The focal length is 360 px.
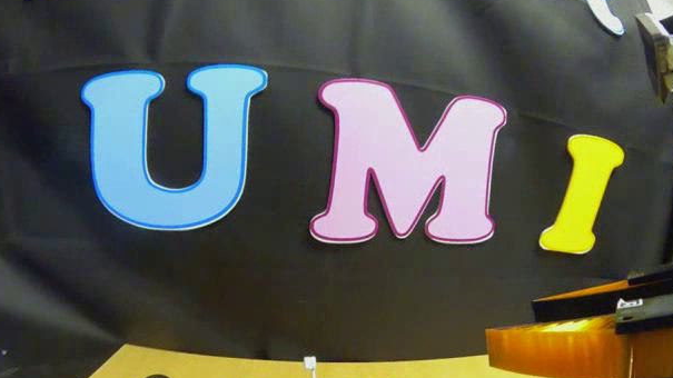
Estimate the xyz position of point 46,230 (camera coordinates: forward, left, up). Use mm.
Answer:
(524, 569, -71)

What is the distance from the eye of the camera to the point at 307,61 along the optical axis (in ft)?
1.855

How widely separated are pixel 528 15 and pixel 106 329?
3.988ft

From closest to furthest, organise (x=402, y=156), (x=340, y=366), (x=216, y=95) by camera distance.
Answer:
(x=216, y=95), (x=402, y=156), (x=340, y=366)

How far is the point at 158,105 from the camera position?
53.1cm

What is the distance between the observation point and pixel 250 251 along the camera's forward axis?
602 millimetres

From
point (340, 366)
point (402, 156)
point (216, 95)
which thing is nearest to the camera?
point (216, 95)

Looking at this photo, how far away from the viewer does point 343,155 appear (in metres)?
0.589

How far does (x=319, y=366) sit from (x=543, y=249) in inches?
22.14

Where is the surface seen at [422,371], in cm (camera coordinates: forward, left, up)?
(65.3, -19.0, -43.8)

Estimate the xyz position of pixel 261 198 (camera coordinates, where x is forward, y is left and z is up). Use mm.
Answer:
(585, 124, -17)

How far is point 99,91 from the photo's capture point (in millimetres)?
505

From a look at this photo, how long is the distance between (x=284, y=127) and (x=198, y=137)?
14.2 centimetres

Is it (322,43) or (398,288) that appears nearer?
(322,43)

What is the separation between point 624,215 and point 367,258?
0.687 m

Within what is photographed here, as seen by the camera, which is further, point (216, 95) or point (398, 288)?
point (398, 288)

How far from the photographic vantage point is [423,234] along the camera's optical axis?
63.0 centimetres

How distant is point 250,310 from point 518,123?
0.672m

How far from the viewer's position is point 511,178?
0.638 meters

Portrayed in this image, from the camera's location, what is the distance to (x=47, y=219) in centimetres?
52.4

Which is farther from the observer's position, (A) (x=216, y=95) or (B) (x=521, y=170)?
(B) (x=521, y=170)

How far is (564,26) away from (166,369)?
123.0 cm

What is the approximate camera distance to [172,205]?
558mm
